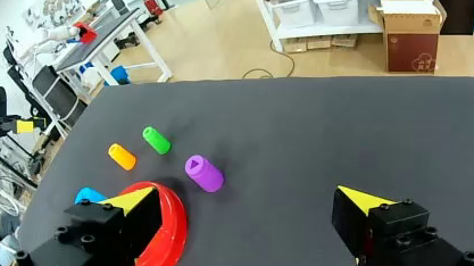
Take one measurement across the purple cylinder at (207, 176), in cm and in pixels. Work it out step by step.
True size ≈ 6.0 cm
Edges: (189, 159), (220, 188)
Size in pixels = sqrt((220 - 189)^2 + (188 - 159)^2) = 42 px
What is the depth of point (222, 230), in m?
0.285
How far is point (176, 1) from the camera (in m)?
4.463
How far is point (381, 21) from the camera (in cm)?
125.1
